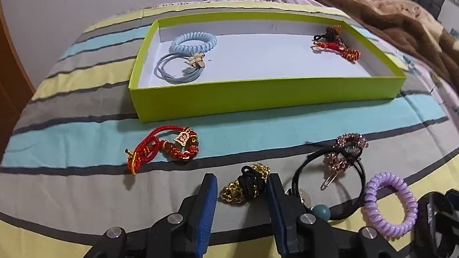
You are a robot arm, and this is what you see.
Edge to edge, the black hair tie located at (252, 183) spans 15 mm.
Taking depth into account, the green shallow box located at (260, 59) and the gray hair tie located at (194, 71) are 77 mm apart.
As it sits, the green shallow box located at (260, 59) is 35 mm tall.
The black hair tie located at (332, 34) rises 25 mm from the bed.
